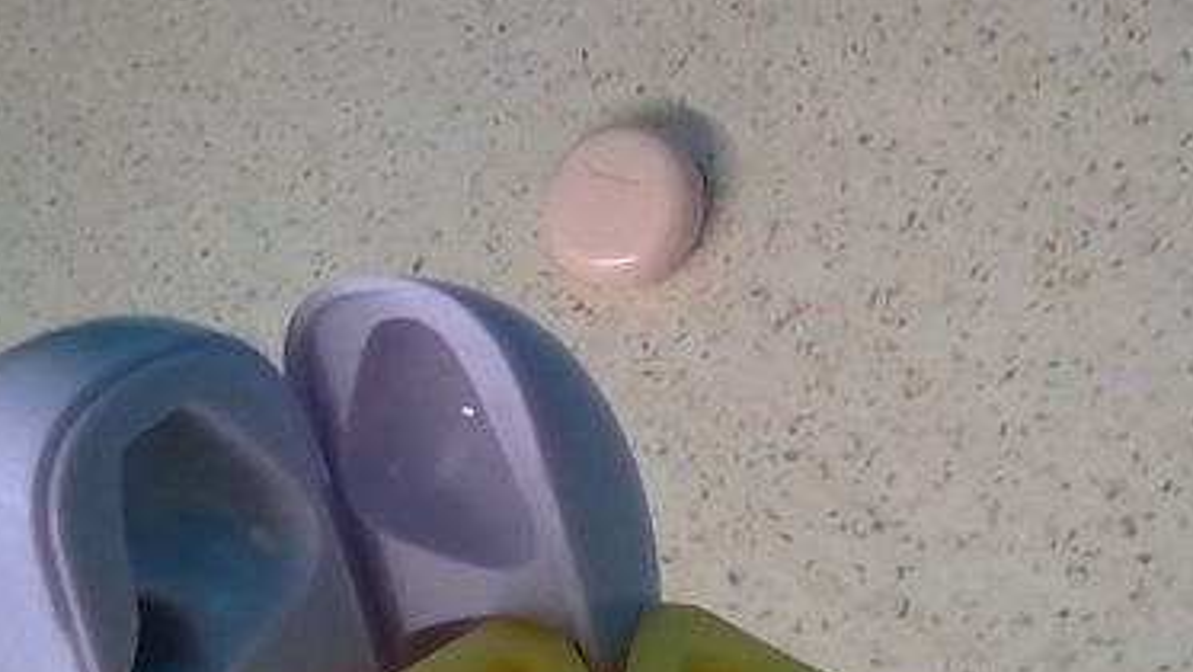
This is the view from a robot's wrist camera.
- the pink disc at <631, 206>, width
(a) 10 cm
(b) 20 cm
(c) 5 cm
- c
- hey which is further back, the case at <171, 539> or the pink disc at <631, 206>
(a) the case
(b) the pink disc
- b
